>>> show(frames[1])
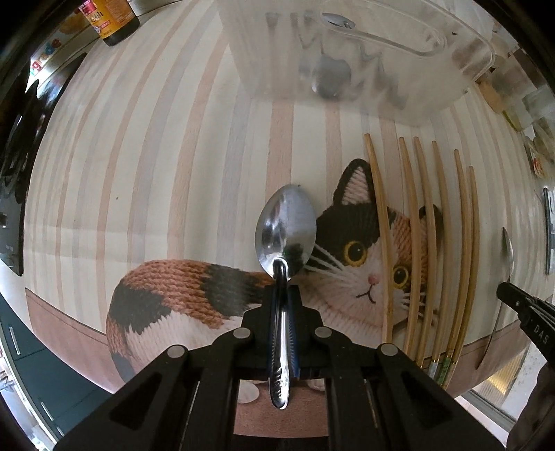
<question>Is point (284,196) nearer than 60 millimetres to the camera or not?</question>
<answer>No</answer>
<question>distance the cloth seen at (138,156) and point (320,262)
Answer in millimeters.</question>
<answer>180</answer>
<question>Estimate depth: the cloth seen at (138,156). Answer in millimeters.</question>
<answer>144</answer>
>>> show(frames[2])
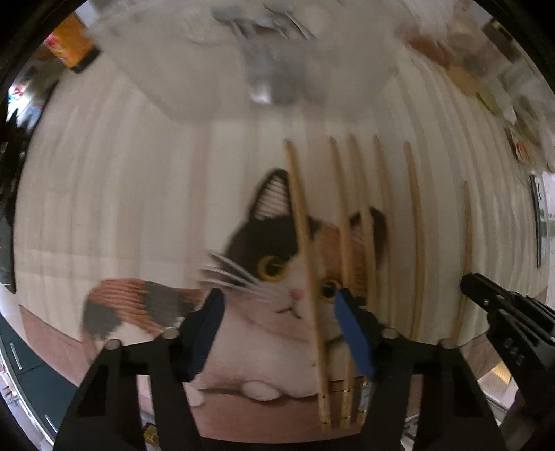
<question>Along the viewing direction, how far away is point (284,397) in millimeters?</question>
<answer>124</answer>
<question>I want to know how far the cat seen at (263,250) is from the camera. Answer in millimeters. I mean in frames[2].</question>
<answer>140</answer>
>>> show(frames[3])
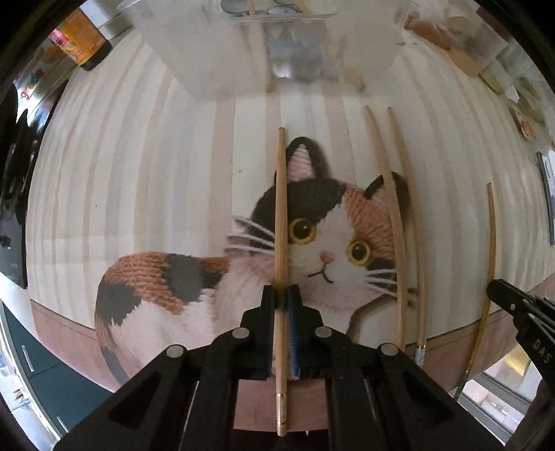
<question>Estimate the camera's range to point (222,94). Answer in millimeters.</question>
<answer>144</answer>
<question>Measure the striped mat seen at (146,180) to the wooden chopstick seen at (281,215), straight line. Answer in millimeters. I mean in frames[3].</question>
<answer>119</answer>
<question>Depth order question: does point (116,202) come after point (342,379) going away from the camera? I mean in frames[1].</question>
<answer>Yes</answer>
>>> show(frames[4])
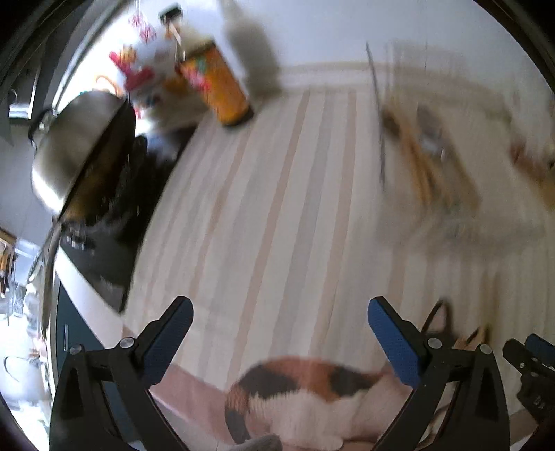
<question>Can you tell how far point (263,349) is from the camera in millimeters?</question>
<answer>180</answer>
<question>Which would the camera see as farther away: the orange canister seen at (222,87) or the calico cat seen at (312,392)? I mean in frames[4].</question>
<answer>orange canister</answer>
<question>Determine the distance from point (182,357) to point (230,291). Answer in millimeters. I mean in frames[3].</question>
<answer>68</answer>
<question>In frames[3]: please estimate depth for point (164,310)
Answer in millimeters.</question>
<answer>130</answer>
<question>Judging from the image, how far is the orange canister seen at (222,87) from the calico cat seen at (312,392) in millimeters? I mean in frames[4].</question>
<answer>371</answer>
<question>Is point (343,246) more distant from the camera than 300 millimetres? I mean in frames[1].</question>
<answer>No</answer>
